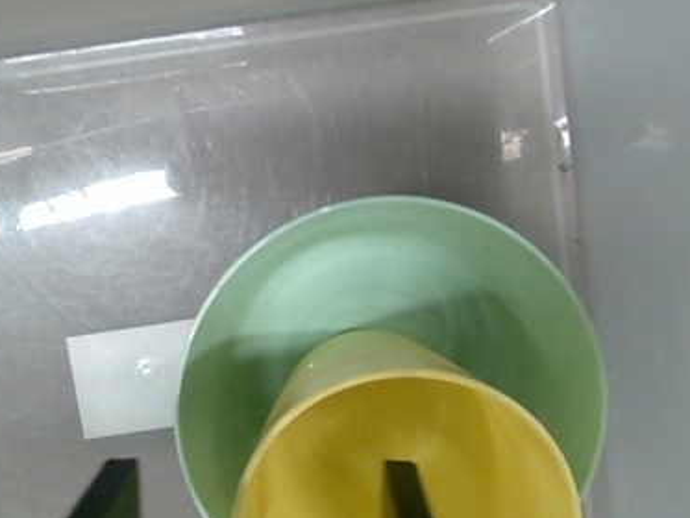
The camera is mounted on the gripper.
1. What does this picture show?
A yellow cup sits in a pale green bowl on a scratched clear plastic surface, with dark gripper tips at the bottom edge.
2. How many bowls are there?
There is one bowl.
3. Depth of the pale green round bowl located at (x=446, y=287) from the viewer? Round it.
0.24 meters.
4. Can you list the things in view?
A yellow cup, a green bowl, a clear plastic box or tray, a white rectangular patch and dark gripper tips.
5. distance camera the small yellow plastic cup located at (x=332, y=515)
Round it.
0.21 meters.
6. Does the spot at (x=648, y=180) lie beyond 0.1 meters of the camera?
Yes.
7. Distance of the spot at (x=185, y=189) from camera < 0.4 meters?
Yes.
